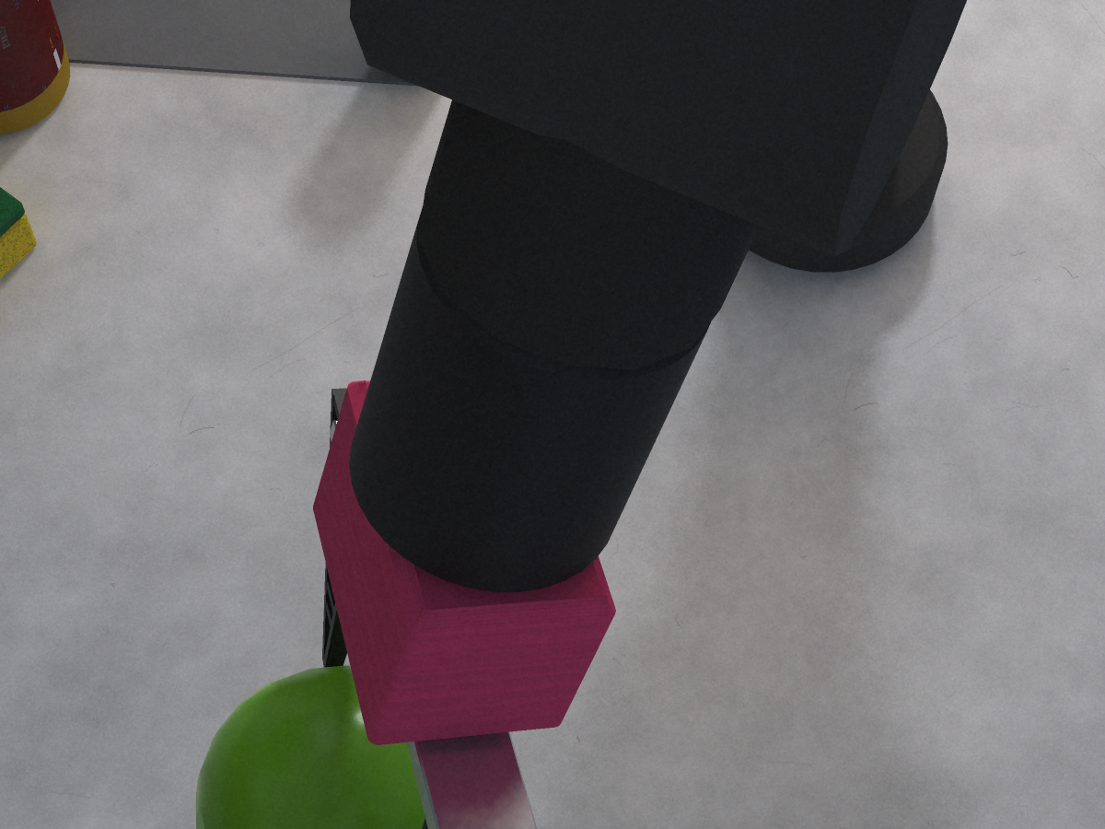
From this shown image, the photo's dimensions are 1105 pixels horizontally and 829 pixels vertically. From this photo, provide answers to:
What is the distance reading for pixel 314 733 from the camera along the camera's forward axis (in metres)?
0.499

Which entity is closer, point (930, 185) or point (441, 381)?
point (441, 381)

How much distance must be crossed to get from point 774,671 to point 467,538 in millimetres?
390

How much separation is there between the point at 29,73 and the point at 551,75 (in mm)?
583

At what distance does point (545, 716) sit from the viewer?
1.463 ft

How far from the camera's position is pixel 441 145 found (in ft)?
1.187

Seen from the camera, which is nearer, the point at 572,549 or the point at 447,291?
the point at 447,291

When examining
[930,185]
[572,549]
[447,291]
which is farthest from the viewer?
[930,185]

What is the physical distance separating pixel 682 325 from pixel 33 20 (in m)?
0.537

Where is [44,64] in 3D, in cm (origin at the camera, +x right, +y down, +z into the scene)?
(-20.5, -14.1, 85.0)

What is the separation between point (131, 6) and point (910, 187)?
1.114 feet

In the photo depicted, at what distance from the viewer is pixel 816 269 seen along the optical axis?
84.0 cm

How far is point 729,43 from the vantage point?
29.2 centimetres

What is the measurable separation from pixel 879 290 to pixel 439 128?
0.636ft

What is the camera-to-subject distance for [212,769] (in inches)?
20.12

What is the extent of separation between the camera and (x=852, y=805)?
74.6 centimetres

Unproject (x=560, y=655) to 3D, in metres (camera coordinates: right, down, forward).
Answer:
(0.002, 0.049, 0.427)

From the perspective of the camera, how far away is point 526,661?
1.396 ft

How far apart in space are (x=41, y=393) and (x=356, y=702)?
13.83 inches

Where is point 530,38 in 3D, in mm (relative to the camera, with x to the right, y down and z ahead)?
(-3, -55, 305)

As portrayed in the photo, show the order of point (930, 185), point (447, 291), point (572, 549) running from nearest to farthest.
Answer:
point (447, 291)
point (572, 549)
point (930, 185)

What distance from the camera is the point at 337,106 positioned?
2.885 ft
